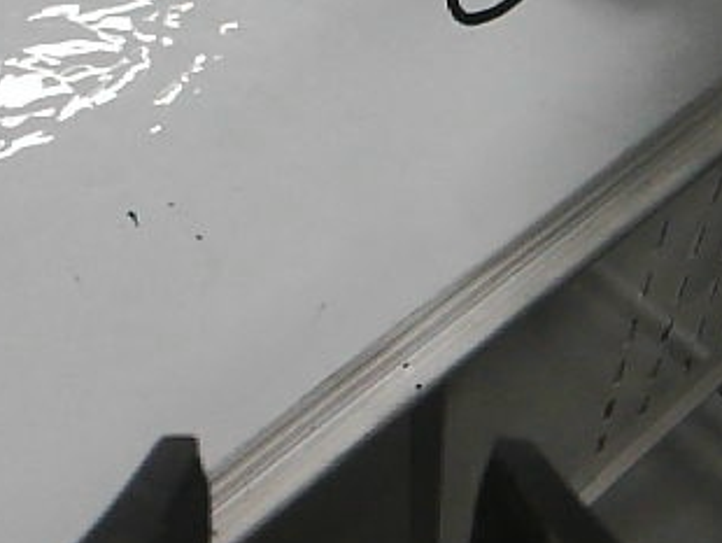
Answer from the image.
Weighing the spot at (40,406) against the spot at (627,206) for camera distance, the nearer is the spot at (40,406).
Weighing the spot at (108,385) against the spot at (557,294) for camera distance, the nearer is the spot at (108,385).
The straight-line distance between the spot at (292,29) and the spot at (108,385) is 0.095 m.
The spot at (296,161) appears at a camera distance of 0.282 m.
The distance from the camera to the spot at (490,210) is 0.313 m.
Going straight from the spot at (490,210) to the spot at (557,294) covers 0.034 m.
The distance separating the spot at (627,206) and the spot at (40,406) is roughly 0.172 m.
